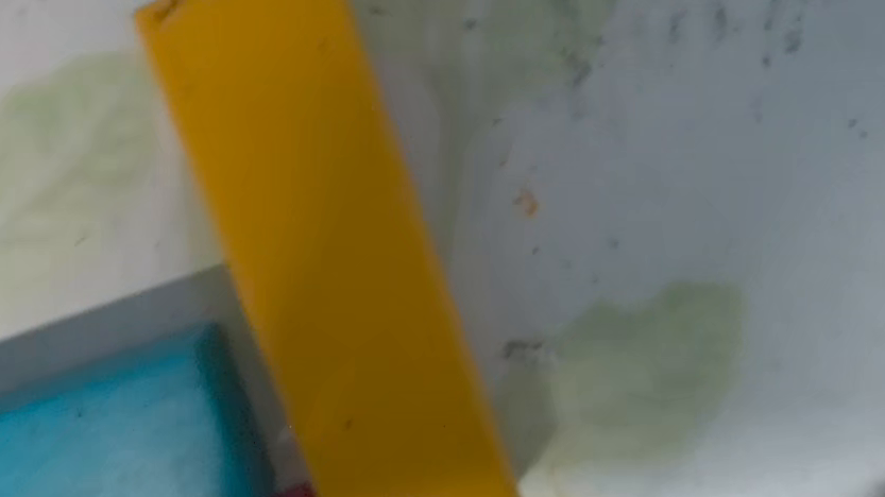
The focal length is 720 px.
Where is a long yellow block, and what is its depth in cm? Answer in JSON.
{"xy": [257, 56], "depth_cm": 10.0}
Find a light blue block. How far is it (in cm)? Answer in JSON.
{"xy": [95, 473], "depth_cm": 11.0}
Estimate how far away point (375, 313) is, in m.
0.106
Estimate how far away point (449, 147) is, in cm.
11.8
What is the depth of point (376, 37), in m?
0.115
